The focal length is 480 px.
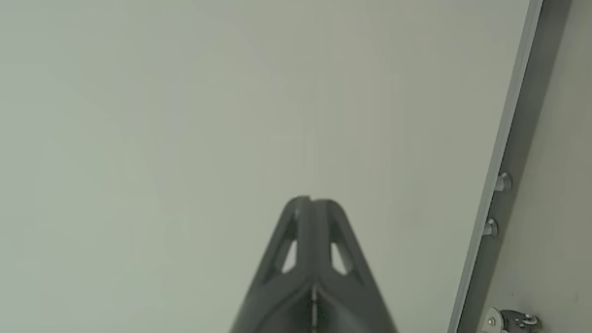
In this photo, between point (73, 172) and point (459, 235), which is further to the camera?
point (459, 235)

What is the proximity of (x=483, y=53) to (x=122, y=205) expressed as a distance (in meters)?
0.57

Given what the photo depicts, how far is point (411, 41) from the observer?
2.109 feet

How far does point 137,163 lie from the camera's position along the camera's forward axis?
695 millimetres

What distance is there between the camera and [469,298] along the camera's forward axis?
0.96 m

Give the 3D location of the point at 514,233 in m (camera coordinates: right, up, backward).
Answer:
(0.375, -0.114, -0.805)

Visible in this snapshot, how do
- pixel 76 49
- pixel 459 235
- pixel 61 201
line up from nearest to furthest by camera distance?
1. pixel 76 49
2. pixel 61 201
3. pixel 459 235

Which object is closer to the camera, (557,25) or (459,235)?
(557,25)

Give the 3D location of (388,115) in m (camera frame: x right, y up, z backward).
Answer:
(0.136, 0.075, -0.693)

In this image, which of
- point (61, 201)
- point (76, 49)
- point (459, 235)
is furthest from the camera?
point (459, 235)

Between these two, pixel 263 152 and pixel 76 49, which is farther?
pixel 263 152

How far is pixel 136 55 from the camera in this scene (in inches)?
24.62

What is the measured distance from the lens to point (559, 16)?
663 mm

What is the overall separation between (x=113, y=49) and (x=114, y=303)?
0.43m

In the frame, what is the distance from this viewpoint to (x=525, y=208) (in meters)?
0.77

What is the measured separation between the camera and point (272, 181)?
0.73 meters

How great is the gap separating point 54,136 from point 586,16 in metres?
0.73

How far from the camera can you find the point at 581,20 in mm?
623

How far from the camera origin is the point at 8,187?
684 mm

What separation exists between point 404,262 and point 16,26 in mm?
686

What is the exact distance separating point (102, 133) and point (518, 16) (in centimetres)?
59.5

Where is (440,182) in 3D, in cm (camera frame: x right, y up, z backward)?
(23.2, -2.5, -75.8)

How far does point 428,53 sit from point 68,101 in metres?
0.50
